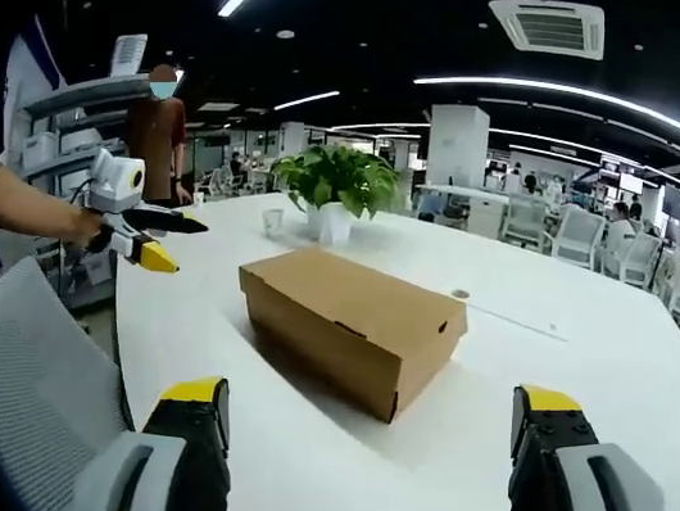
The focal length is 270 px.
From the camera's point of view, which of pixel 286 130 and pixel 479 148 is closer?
pixel 479 148

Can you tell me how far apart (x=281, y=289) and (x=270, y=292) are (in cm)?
2.7

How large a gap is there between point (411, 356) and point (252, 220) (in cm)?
101.8

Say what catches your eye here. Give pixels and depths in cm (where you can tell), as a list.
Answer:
- small cup (273, 221): 87.9 cm
- grey mesh chair (22, 366)
- person (157, 135)

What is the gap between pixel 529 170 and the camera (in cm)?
507.5

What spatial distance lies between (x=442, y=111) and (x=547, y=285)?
5725 millimetres

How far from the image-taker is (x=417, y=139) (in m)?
5.47

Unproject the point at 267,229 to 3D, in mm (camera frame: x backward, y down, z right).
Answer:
(-885, -88, -243)

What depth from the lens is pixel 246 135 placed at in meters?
5.94

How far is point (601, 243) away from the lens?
1.74 meters

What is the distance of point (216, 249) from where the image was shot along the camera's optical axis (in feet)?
2.46

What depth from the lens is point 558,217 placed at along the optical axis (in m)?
2.14

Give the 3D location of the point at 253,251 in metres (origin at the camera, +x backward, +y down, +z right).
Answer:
(-0.746, -0.013, -0.247)

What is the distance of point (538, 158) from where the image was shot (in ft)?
16.06

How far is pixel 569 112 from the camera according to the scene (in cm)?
325.6

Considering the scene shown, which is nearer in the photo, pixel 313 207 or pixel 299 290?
pixel 299 290

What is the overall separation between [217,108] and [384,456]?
666.2 centimetres

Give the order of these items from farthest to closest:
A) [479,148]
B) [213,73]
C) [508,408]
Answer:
[479,148]
[213,73]
[508,408]
